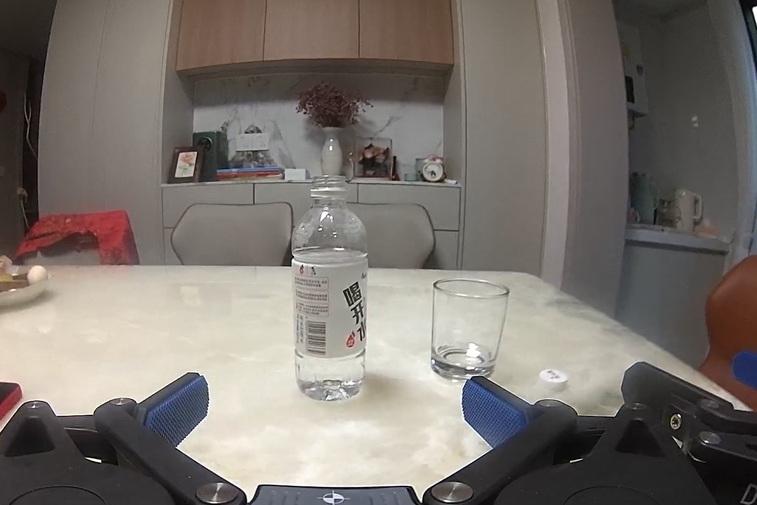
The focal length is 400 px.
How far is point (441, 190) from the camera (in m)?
1.51
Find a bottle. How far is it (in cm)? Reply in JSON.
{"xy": [329, 240], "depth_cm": 29.7}
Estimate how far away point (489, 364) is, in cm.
34.3
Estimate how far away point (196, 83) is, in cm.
175.2
